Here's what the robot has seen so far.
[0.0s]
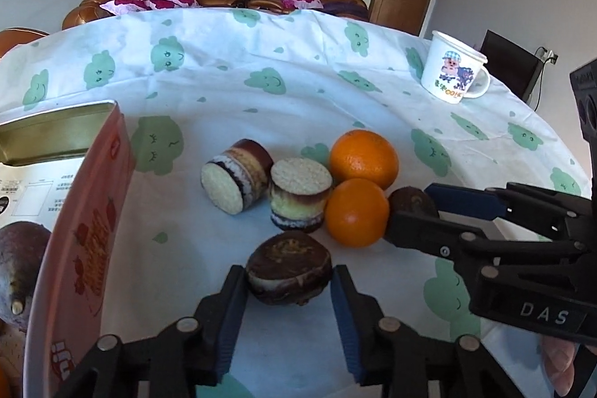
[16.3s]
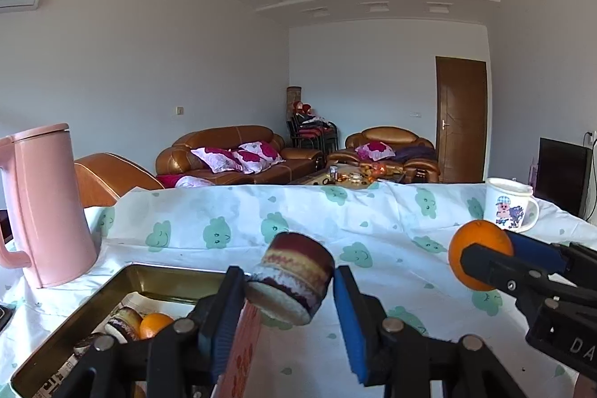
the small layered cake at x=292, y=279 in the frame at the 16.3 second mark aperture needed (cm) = 3.1
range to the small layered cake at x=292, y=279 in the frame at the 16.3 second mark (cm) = 10.5
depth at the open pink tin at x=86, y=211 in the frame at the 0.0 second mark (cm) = 10.1
